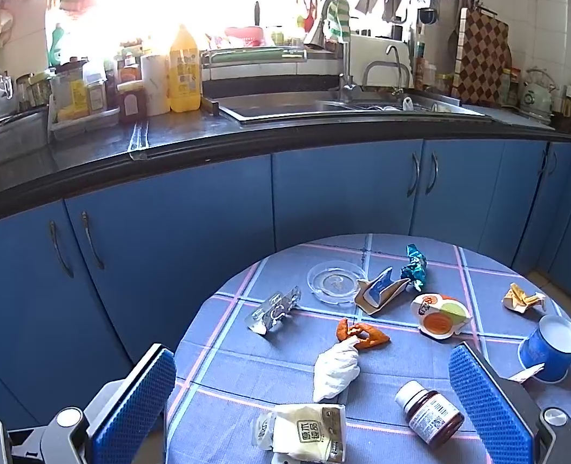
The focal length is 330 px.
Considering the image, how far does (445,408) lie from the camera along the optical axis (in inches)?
9.79

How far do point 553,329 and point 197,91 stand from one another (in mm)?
899

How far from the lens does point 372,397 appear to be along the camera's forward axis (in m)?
0.314

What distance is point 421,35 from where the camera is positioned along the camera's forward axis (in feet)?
3.692

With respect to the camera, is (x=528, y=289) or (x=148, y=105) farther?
(x=148, y=105)

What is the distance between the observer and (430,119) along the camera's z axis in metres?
0.708

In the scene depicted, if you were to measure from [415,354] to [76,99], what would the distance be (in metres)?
0.941

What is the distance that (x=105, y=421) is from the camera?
0.221 feet

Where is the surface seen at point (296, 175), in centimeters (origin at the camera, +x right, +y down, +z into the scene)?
(2.0, -10.7, 62.4)

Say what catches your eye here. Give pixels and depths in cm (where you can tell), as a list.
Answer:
- cream wrapper [305,433]: 26.6 cm
- white tissue [336,371]: 32.0 cm
- orange wrapper [363,333]

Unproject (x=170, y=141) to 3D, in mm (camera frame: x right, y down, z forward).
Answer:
(-194, -153, 524)

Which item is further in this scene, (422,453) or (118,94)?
(118,94)

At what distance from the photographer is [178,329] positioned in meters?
0.675

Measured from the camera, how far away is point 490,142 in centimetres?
80.8

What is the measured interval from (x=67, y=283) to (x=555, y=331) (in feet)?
2.543

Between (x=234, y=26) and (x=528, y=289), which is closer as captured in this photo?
(x=528, y=289)

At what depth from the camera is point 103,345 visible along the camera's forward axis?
2.004 ft

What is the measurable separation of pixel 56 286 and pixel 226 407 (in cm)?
42.6
